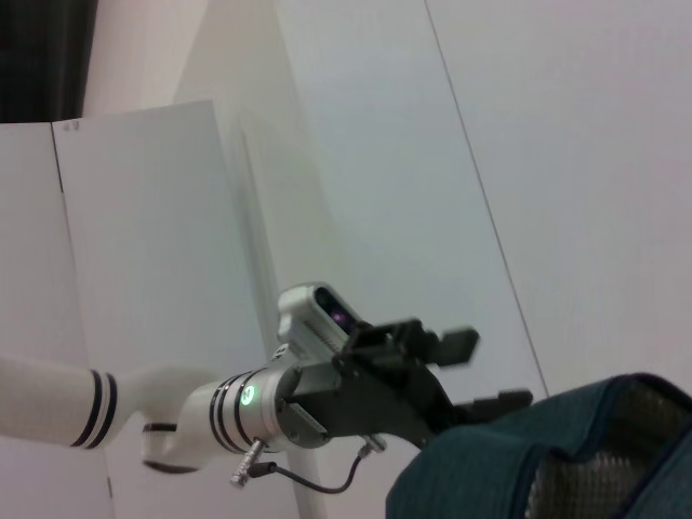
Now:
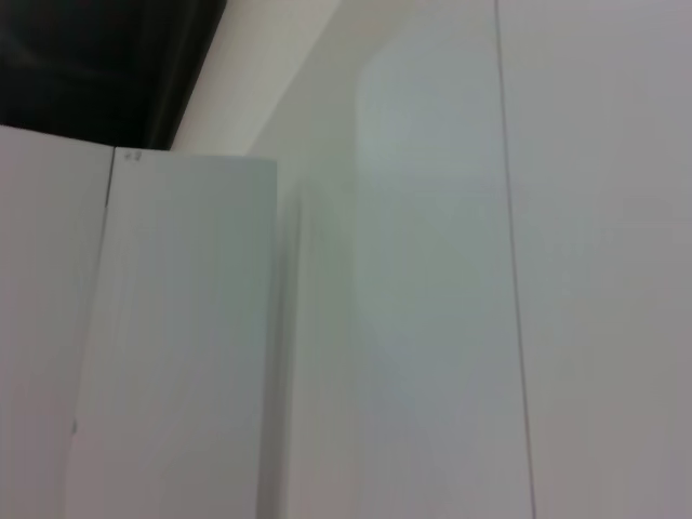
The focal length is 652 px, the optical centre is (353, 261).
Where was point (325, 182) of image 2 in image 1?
[266, 106]
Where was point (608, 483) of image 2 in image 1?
[569, 273]
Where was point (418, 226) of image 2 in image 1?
[367, 121]
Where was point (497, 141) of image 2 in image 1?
[421, 26]
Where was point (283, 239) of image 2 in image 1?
[237, 171]
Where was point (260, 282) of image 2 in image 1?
[226, 215]
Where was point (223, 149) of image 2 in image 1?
[145, 103]
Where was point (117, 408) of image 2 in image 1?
[130, 357]
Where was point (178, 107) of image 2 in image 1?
[81, 74]
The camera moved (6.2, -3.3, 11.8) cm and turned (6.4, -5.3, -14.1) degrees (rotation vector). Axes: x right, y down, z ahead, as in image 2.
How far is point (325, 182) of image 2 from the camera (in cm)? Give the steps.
Match in image 1: (266, 106)
Lens distortion: small
With the camera's turn undone = (266, 106) rotated by (-6.4, 5.3, 14.1) degrees = (358, 173)
Shift in x = 358 − 325 = 33 px
Pixels from centre = 358 − 353 = 5 px
Depth = (focal length × move right − pixels from centre × move ahead) / shift = (652 × 6.2 − 5 × 11.8) / 33 = (4042.4 − 59) / 33 = 3983.4 / 33 = 120.7 cm
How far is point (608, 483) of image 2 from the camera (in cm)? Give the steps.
Match in image 1: (569, 273)
Lens distortion: small
With the camera's turn undone = (569, 273) rotated by (-6.4, 5.3, 14.1) degrees = (622, 410)
Shift in y = 410 − 483 = -73 px
Pixels from centre = 410 − 261 = 149 px
Depth = (focal length × move down − pixels from centre × move ahead) / shift = (652 × (-3.3) − 149 × 11.8) / (-73) = (-2151.6 − 1758.2) / (-73) = -3909.8 / (-73) = 53.6 cm
